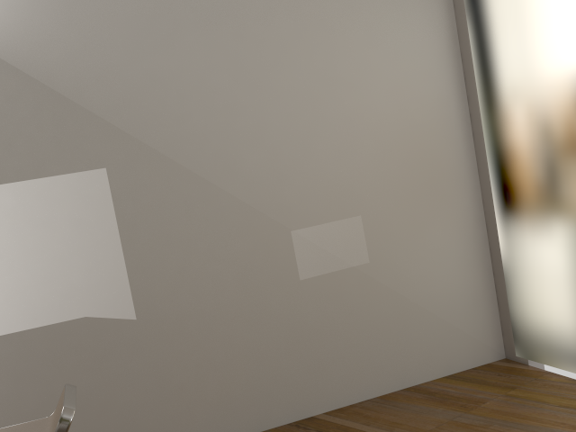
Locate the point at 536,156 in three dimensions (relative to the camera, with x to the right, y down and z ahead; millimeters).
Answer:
(1437, -346, 4518)

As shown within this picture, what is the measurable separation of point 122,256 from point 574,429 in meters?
2.52

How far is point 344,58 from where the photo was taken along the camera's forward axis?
4.83 metres

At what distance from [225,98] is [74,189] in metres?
0.97

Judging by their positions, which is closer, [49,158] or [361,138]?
[49,158]

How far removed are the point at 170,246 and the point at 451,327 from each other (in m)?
1.89

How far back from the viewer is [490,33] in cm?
473

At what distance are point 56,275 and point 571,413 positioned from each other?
9.16 ft

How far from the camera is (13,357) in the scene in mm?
4239

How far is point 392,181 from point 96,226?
1.80 metres

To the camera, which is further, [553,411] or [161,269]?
[161,269]

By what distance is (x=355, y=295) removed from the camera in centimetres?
488

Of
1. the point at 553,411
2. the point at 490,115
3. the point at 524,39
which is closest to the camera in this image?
the point at 553,411

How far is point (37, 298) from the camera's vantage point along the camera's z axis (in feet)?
14.0

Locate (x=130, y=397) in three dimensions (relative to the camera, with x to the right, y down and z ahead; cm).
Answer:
(-85, 99, 444)

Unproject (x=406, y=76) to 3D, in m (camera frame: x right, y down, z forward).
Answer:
(0.74, -0.88, 4.97)

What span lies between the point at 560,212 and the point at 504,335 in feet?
3.75

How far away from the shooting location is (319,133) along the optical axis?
15.7 ft

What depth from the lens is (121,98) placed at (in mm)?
4400

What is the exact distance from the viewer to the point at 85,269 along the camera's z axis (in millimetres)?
4353

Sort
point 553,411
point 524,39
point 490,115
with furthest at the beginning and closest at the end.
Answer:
point 490,115 → point 524,39 → point 553,411

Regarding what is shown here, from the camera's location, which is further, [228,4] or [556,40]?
[228,4]

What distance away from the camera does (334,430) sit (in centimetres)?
448
